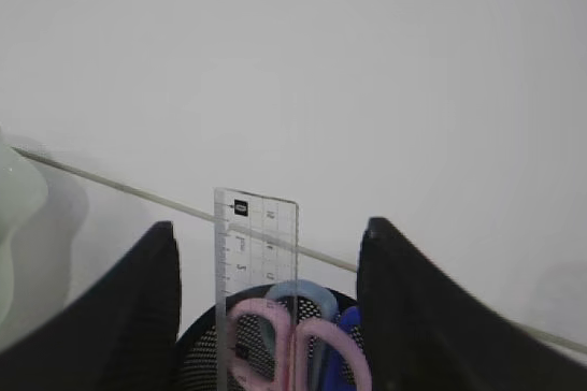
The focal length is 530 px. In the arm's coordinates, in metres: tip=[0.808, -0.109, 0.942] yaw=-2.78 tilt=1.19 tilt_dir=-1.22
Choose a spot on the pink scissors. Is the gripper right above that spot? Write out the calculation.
Pink scissors: at (289, 382)
Going straight down, the gripper lands at: (263, 337)
Gap right in the image ≈ 0.008 m
Gap up in the image ≈ -0.010 m
Image right, in the arm's axes = (cos(yaw), sin(yaw)) = (cos(-2.78), sin(-2.78)) = (-0.935, -0.354)
Image up, in the arm's axes = (-sin(yaw), cos(yaw)) = (0.354, -0.935)
Move = gap right × image right + gap up × image up = 0.008 × (-0.935, -0.354) + (-0.010) × (0.354, -0.935) = (-0.011, 0.007) m
Target = tip + move = (0.808, -0.109) + (-0.011, 0.007) = (0.797, -0.102) m
Distance to move = √((-0.011)² + 0.007²) = 0.013 m
Lined up (within 0.02 m)? 0.013 < 0.02, so yes
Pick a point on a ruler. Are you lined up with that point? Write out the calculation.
Ruler: at (256, 227)
Going straight down, the gripper lands at: (263, 337)
Gap right in the image ≈ -0.003 m
Gap up in the image ≈ 0.024 m
Image right, in the arm's axes = (cos(yaw), sin(yaw)) = (cos(-2.78), sin(-2.78)) = (-0.935, -0.354)
Image up, in the arm's axes = (-sin(yaw), cos(yaw)) = (0.354, -0.935)
Move = gap right × image right + gap up × image up = -0.003 × (-0.935, -0.354) + 0.024 × (0.354, -0.935) = (0.011, -0.021) m
Target = tip + move = (0.808, -0.109) + (0.011, -0.021) = (0.819, -0.130) m
Distance to move = √(0.011² + (-0.021)²) = 0.024 m
Lined up (within 0.02 m)? 0.024 ≥ 0.02, so no
